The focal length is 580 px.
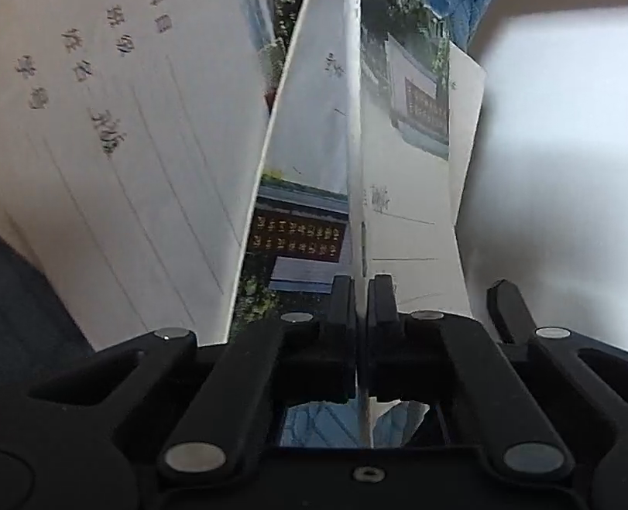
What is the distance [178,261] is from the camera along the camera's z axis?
7.51 inches

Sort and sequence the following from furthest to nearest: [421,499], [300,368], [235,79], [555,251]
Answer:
[555,251] → [235,79] → [300,368] → [421,499]

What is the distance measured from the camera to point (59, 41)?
0.454 ft

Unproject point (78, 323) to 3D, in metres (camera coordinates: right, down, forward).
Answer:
(-0.072, 0.023, 0.167)

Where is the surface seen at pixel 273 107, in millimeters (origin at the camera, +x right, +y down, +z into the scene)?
(-15, -54, 208)

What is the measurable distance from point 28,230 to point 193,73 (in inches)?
2.88

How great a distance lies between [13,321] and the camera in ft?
0.495

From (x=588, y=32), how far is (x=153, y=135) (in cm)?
36.7

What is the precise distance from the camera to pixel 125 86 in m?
0.159

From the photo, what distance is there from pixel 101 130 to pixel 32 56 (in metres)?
0.031

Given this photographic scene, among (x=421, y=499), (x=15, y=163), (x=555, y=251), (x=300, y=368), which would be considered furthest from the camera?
(x=555, y=251)

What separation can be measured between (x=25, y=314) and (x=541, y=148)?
379 mm

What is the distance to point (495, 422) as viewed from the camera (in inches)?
2.72

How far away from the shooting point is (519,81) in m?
0.424

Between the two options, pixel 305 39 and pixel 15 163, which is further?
pixel 305 39

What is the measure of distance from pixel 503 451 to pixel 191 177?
0.147m

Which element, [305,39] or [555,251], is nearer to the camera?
[305,39]

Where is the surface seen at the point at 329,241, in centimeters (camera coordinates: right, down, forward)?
(0.7, -0.6, 25.1)

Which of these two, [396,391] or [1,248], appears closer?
[396,391]

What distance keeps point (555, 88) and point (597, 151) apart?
62 millimetres

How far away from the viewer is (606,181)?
15.00 inches

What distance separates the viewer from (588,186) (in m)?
0.390

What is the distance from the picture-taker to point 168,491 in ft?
0.198
